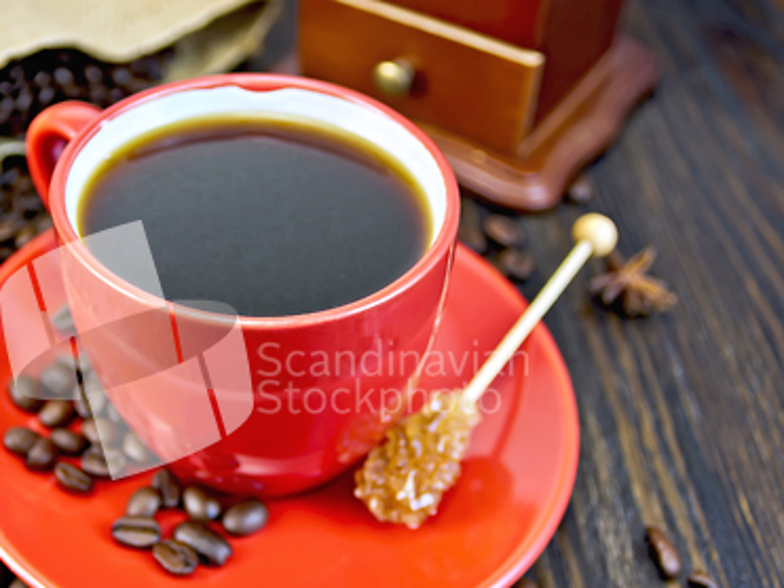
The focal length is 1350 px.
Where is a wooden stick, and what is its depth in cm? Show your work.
Location: (571, 265)
Edge pixels: (465, 400), (607, 218)
Size in the image = √((607 − 465)² + (400 − 218)²) = 231 px
True size ≈ 5.8 cm
Distance from the camera = focal length × true size ÷ size in the image = 1350 × 5.8 ÷ 231 = 33.9 cm
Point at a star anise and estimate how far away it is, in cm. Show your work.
Location: (632, 286)
Edge pixels: (594, 278), (675, 301)
Size in the image = √((675 − 594)² + (301 − 278)²) = 84 px
True size ≈ 2.4 cm
Distance from the camera = focal length × true size ÷ size in the image = 1350 × 2.4 ÷ 84 = 38.6 cm
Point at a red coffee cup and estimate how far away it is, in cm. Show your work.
Location: (227, 358)
Edge pixels: (117, 104), (353, 464)
Size in the image = √((353 − 117)² + (464 − 104)²) = 430 px
True size ≈ 9.1 cm
Distance from the camera = focal length × true size ÷ size in the image = 1350 × 9.1 ÷ 430 = 28.6 cm
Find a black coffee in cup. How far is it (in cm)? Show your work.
Location: (265, 212)
Edge pixels: (87, 191), (430, 233)
Size in the image = √((430 − 87)² + (233 − 191)²) = 346 px
True size ≈ 7.9 cm
Distance from the camera = focal length × true size ÷ size in the image = 1350 × 7.9 ÷ 346 = 30.8 cm
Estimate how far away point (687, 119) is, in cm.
44.4
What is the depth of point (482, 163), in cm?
40.7
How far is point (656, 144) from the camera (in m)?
0.43
